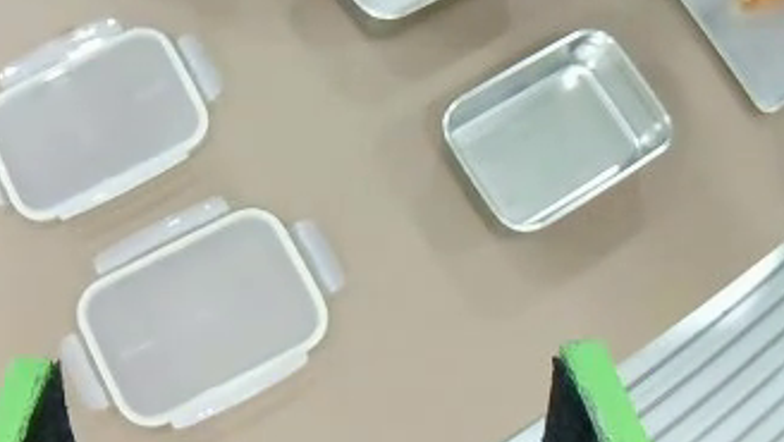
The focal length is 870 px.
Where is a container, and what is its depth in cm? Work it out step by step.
Position in the image: (201, 311)
Endpoints: (154, 225), (242, 400)
Apparent size = sqrt((242 - 154)^2 + (400 - 225)^2) = 196 px
Actual size: about 16.3 cm
Distance from the camera = focal length * actual size / apparent size = 870 * 16.3 / 196 = 72.4 cm
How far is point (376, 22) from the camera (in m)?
0.790
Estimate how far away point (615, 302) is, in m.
0.707
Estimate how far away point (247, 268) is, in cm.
70.8
